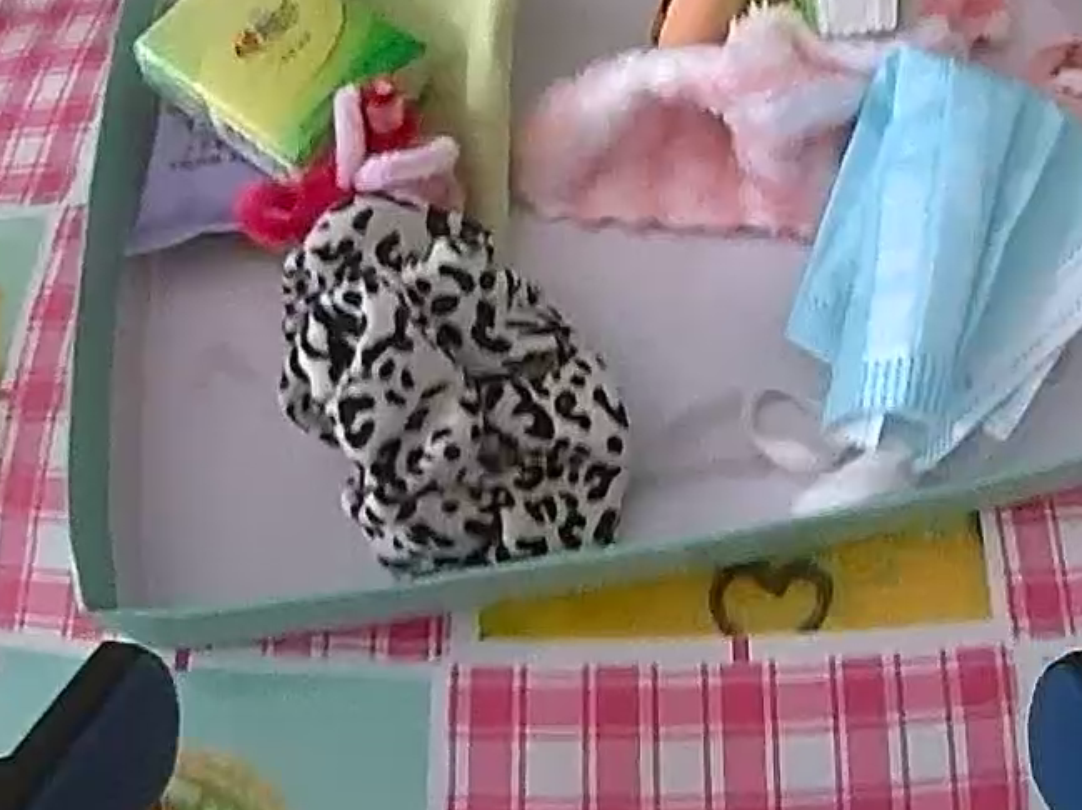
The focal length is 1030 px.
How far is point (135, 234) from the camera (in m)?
0.239
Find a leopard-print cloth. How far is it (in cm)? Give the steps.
Position in the image: (452, 412)
Edge pixels: (336, 210), (544, 551)
Apparent size = √((544 - 336)² + (551 - 210)²) = 399 px
Physical size ≈ 8.3 cm
Depth = focal length × physical size / apparent size = 1030 × 8.3 / 399 = 21.4 cm
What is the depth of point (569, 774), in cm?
19.5
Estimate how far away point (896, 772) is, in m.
0.193
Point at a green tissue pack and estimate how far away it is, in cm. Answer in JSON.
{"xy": [277, 54], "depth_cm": 23.4}
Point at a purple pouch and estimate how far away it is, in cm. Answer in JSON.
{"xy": [185, 195], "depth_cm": 24.3}
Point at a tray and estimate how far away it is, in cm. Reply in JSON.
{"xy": [94, 345], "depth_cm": 21.6}
